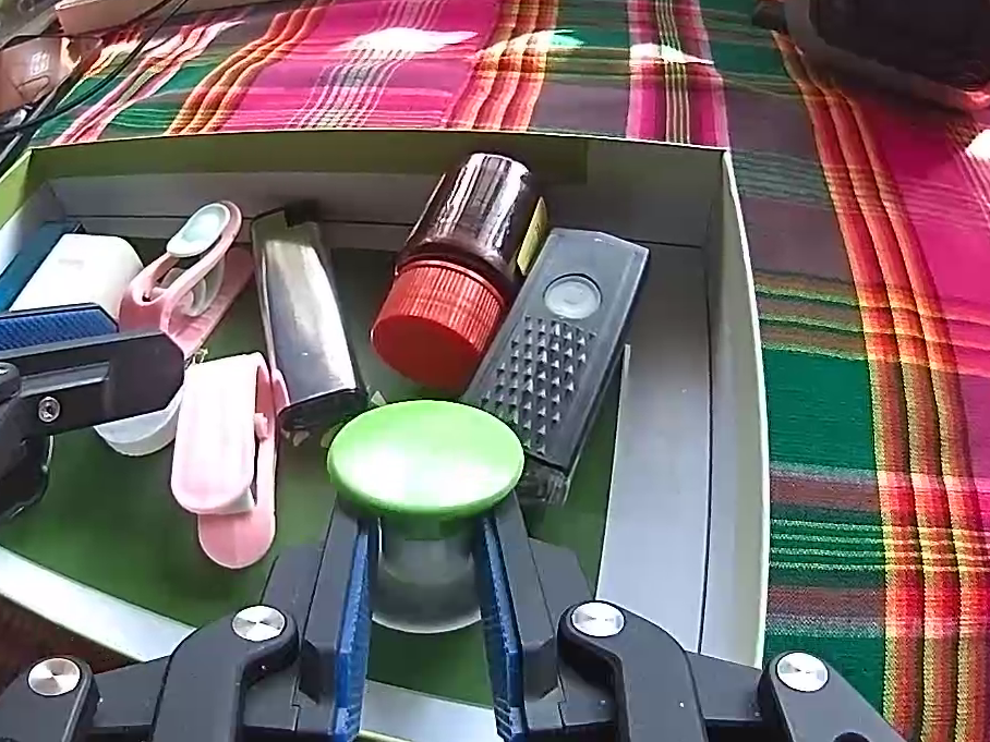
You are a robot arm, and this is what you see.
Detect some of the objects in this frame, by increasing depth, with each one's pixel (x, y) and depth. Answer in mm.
pink clip: [224, 463], 127 mm
gray remote control: [547, 372], 134 mm
brown bottle: [483, 226], 155 mm

